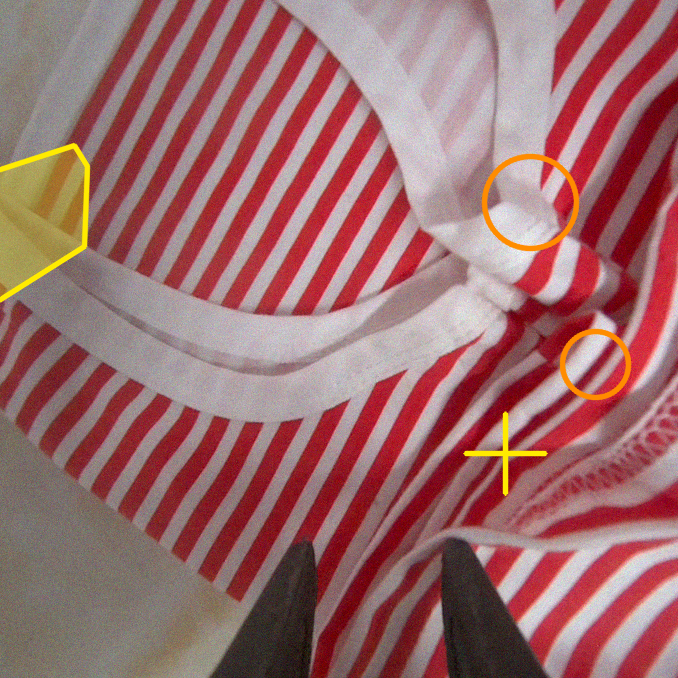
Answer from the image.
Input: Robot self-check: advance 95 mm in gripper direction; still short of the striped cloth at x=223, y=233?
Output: no
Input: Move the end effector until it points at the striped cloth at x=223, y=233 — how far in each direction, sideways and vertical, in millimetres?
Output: To aim the arm at the striped cloth at x=223, y=233, jog it 41 mm left and 58 mm up.
